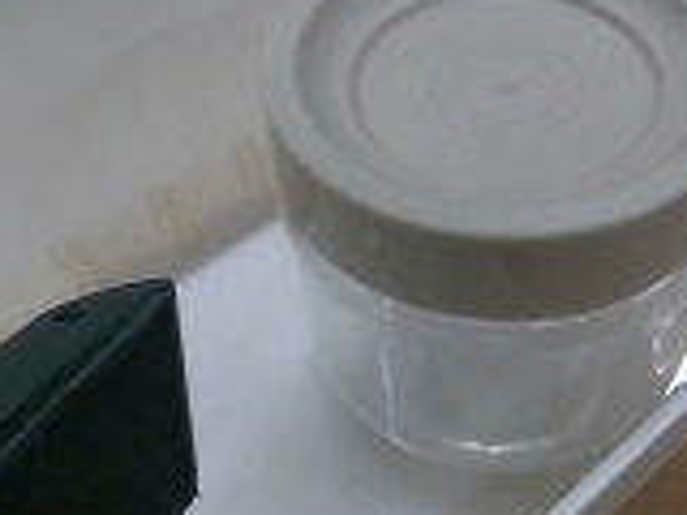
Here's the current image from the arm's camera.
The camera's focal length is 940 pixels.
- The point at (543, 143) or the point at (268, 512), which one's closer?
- the point at (543, 143)
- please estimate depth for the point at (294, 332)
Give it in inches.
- 9.1 inches
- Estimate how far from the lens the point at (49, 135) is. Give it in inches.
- 8.4 inches
